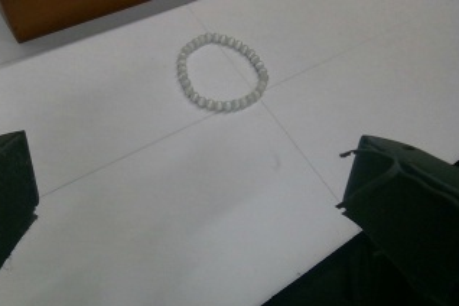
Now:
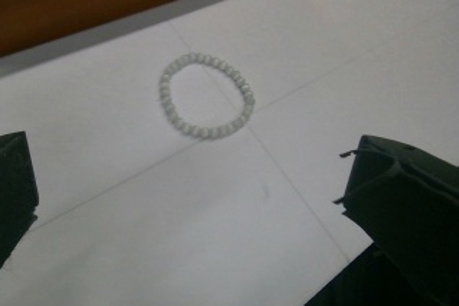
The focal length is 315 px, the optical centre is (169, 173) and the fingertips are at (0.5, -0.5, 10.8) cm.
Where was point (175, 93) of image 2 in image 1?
[191, 70]
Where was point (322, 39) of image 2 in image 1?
[338, 20]
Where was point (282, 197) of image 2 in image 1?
[293, 166]
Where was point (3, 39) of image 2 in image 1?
[35, 21]
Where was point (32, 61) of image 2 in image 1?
[61, 42]
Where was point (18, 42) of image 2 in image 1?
[48, 24]
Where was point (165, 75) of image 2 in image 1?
[182, 54]
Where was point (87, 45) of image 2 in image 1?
[110, 27]
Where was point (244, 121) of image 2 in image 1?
[258, 96]
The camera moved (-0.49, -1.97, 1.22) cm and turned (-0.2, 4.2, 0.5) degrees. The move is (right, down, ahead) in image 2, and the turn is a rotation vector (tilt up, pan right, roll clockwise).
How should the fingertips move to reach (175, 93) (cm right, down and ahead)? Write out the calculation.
Same point in image 1: (191, 70)
Lens distortion: small
Without the rotation = (191, 70) rotated by (0.2, -4.2, -0.5) degrees = (167, 69)
Disparity in y = 69 - 93 = -24 px
Pixels from centre = 69 - 173 = -104 px
Depth = (focal length * move down - pixels from centre * move ahead) / disparity = (315 * (-1.97) - (-104) * 1.22) / (-24) = (-620.55 - (-126.88)) / (-24) = -493.67 / (-24) = 20.6 cm
Right of the camera = (x - centre x) * depth / focal length = (175 - 169) * 20.6 / 315 = 0.4 cm
Down from the camera = (y - centre y) * depth / focal length = (93 - 173) * 20.6 / 315 = -5.2 cm
From the fingertips = (right, down, depth) - fingertips = (0.4, -5.2, 20.6) - (0.5, -0.5, 10.8) = (-0.1, -4.7, 9.8) cm
Would closing now pinch that exact spot? no
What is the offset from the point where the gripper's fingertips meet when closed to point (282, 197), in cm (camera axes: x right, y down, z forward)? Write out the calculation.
Same point in image 1: (293, 166)
Lens distortion: small
Without the rotation = (293, 166) rotated by (0.2, -4.2, -0.5) degrees = (267, 164)
Disparity in y = 164 - 197 = -33 px
Pixels from centre = 164 - 173 = -9 px
Depth = (focal length * move down - pixels from centre * move ahead) / disparity = (315 * (-1.97) - (-9) * 1.22) / (-33) = (-620.55 - (-10.98)) / (-33) = -609.57 / (-33) = 18.5 cm
Right of the camera = (x - centre x) * depth / focal length = (282 - 169) * 18.5 / 315 = 6.6 cm
Down from the camera = (y - centre y) * depth / focal length = (197 - 173) * 18.5 / 315 = 1.4 cm
From the fingertips = (right, down, depth) - fingertips = (6.6, 1.4, 18.5) - (0.5, -0.5, 10.8) = (6.1, 1.9, 7.7) cm
Would closing now pinch that exact spot? no
